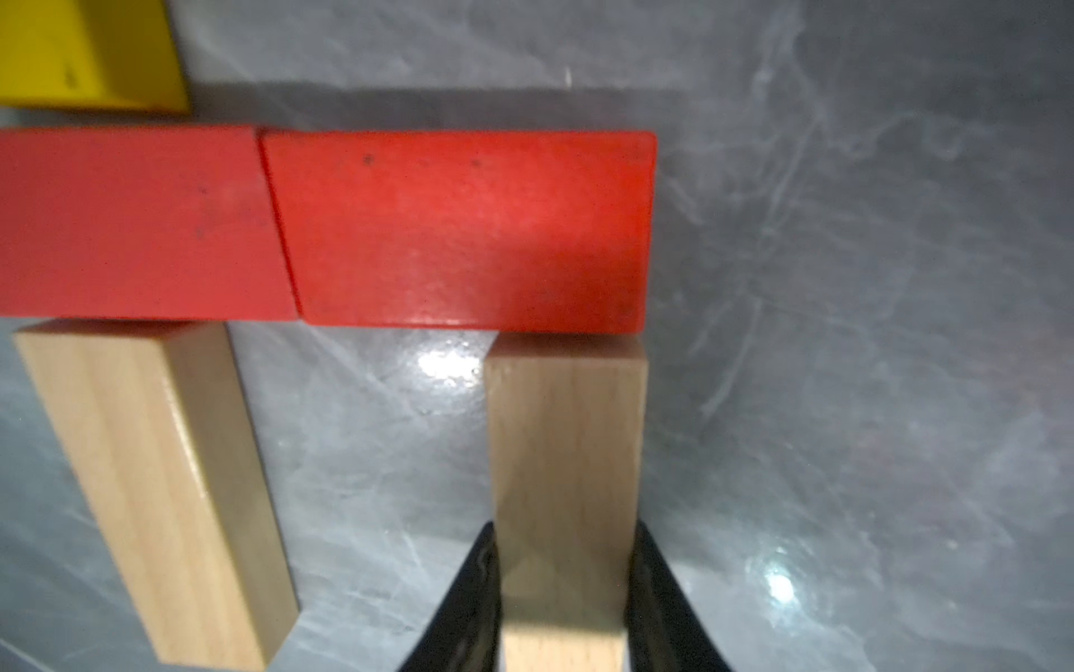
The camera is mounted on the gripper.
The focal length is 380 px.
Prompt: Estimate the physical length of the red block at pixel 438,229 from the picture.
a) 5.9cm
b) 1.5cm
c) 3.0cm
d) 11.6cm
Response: a

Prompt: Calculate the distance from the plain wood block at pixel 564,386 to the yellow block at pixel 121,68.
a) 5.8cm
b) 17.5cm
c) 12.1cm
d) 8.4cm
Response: d

